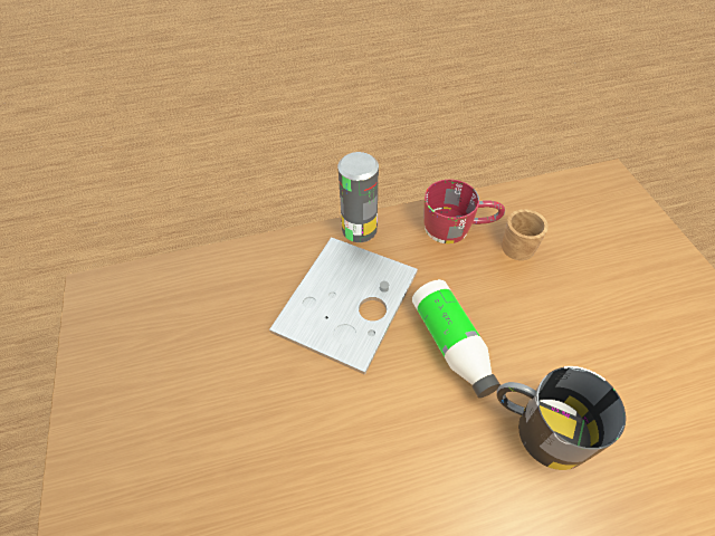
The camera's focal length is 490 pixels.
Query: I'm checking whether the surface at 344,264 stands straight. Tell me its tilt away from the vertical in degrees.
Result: around 90°
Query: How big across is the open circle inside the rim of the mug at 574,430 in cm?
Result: around 8.2 cm
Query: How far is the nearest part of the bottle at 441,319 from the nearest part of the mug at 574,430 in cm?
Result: around 0.7 cm
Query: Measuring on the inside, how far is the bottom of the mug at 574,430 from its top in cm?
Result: around 8.3 cm
